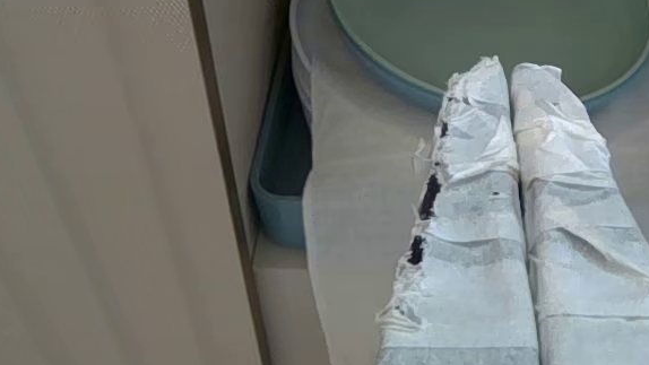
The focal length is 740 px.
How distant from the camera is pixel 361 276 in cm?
38.5

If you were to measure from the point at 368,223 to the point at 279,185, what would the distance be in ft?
0.163

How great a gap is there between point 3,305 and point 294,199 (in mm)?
178

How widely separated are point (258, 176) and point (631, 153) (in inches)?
7.66

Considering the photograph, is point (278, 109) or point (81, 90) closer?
point (81, 90)

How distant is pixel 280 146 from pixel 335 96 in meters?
0.040

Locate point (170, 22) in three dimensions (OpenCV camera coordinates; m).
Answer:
(-0.054, -0.058, 0.271)

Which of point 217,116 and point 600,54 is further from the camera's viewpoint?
point 600,54

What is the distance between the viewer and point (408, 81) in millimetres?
369

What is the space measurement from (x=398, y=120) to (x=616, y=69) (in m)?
0.131

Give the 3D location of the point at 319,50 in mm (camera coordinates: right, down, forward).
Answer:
(-2, -72, 399)

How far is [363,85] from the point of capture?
1.264 feet

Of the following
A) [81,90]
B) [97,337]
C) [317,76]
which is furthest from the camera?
[97,337]

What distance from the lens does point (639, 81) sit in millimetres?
402

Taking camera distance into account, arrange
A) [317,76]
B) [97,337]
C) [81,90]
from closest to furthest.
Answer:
[81,90], [317,76], [97,337]

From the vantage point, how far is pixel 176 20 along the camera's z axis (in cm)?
27.1

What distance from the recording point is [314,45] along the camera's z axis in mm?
400

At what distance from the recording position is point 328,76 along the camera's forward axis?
1.276 feet

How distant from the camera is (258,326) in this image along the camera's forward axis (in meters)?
0.432

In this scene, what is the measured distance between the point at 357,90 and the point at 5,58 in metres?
0.162

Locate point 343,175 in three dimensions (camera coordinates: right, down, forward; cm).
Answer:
(1.0, -0.4, 36.9)

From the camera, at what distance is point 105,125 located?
12.44 inches
